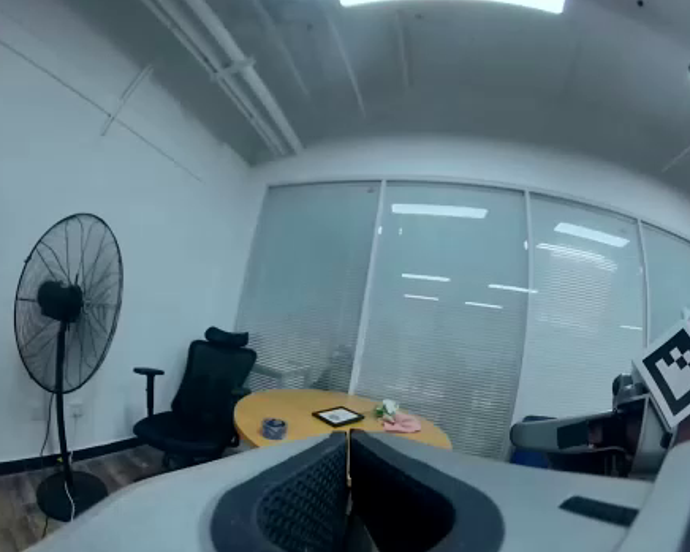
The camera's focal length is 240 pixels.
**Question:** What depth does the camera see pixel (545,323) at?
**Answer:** 1.25m

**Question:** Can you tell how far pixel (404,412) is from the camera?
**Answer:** 1.24m

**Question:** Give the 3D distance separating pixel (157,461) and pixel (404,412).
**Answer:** 1.68m

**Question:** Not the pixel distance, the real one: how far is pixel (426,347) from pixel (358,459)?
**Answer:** 1.48m

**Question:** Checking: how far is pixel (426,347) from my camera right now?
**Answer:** 1.42m

